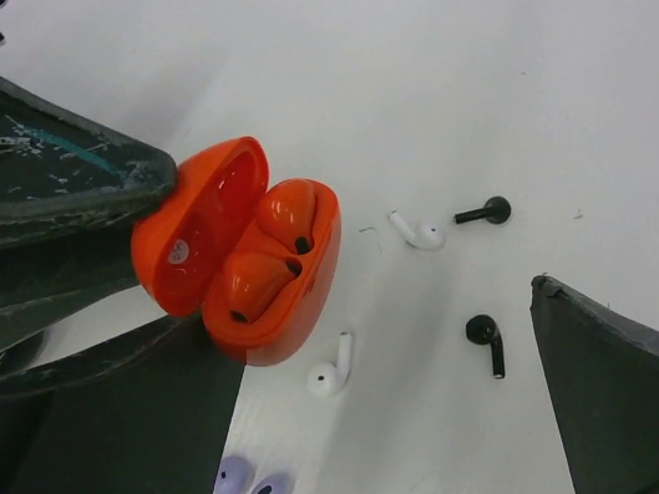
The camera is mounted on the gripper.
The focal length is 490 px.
- the orange-red charging case at <183, 244> left/right from fingers (centimetres): 4.4 to the left
- distance, fingertips to the red earbud at <287, 209> (centimetres): 5.0
- the black earbud at <480, 329> L/R: right
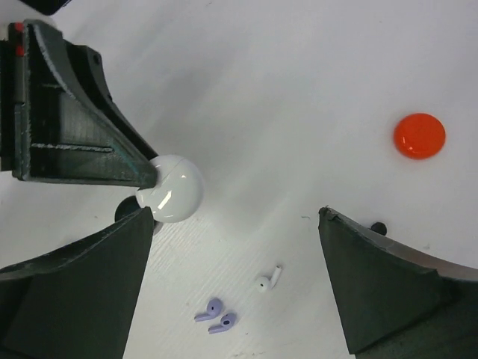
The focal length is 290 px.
- the white earbud at <264, 284> left/right from fingers (centimetres): 2.9 to the right
- distance, fingertips to the red disc at <419, 134> (centimetres): 24.8
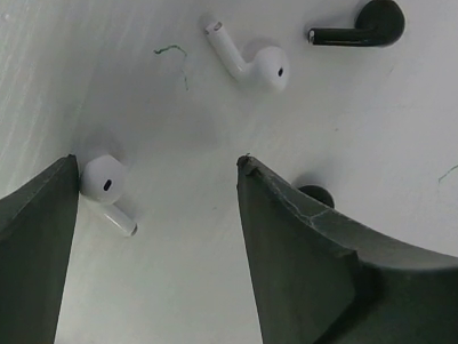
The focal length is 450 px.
- the black earbud at <380, 21> left/right from fingers (centimetres): 7.6 to the right
- distance, fingertips to the white stemmed earbud at <103, 175> (centimetres): 1.9
